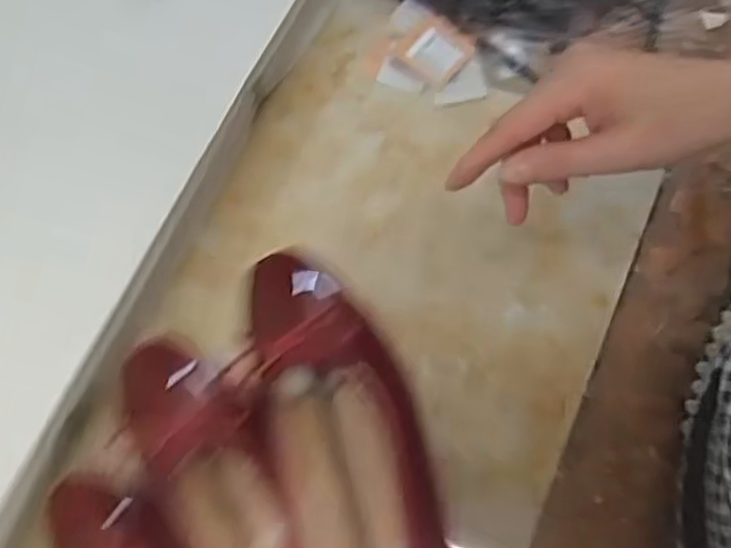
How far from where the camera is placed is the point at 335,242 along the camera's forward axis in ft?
1.72

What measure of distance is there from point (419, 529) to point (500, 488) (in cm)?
11.7

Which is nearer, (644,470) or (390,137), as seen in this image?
(644,470)

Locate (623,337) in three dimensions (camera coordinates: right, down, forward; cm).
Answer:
(16.6, 3.9, 49.6)

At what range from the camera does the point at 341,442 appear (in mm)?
386

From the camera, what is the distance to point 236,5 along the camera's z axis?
52.7 cm

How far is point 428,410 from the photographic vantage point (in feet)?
1.56

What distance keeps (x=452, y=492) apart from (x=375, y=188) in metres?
0.21

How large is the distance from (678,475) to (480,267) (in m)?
0.17

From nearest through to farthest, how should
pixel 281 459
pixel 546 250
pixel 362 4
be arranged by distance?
pixel 281 459
pixel 546 250
pixel 362 4

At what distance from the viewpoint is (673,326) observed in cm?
49.8

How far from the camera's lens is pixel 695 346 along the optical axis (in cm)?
49.7

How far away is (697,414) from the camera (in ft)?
1.58

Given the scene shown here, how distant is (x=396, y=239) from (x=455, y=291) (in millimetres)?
56

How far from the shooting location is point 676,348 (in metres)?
0.50

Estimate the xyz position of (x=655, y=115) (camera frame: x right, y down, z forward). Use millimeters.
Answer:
(138, -77, 357)

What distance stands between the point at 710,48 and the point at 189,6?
1.298ft

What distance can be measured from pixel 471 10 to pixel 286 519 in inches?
15.64

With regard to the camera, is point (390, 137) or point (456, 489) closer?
point (456, 489)

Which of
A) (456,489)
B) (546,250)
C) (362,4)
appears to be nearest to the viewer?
(456,489)

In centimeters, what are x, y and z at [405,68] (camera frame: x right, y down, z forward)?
(3.0, -15.9, 55.4)

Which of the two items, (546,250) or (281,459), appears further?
(546,250)

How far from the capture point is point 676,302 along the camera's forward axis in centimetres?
50.1
